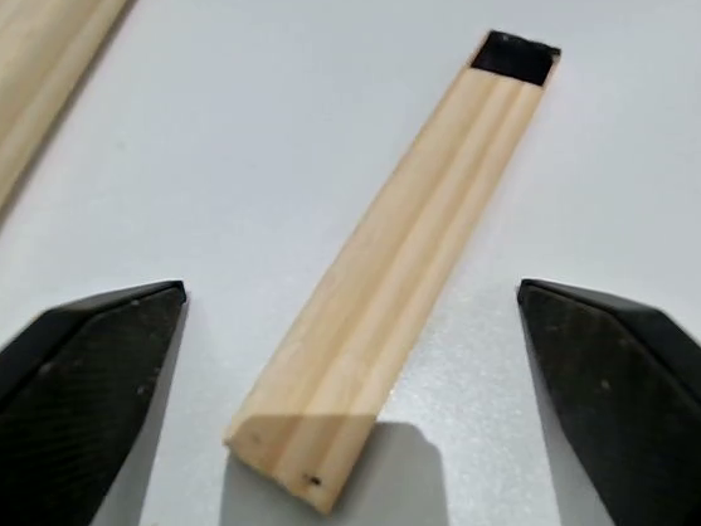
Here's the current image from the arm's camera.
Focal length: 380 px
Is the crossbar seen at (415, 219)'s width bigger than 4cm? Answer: No.
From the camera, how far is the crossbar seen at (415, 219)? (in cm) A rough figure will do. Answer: Approximately 10cm.
